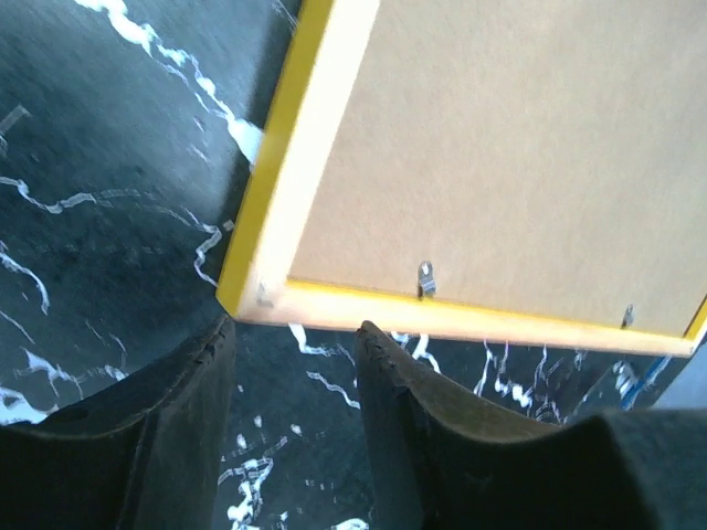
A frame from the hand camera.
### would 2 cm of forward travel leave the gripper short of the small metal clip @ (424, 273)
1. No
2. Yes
2

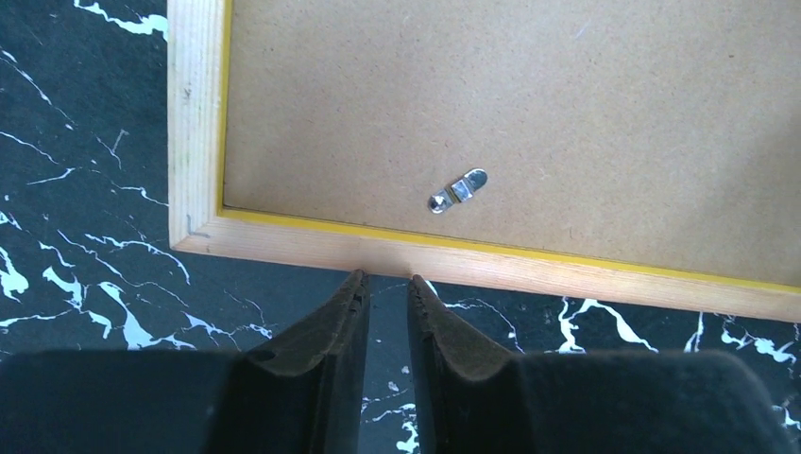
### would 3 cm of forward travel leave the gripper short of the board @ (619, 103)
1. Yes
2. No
1

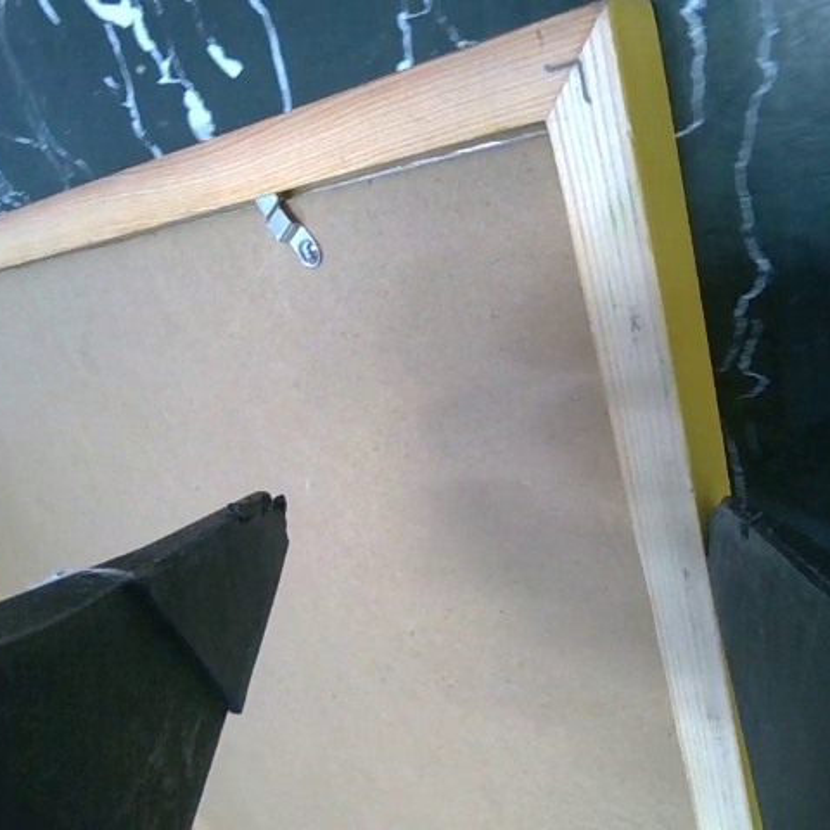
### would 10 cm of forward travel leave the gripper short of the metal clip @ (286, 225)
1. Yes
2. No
2

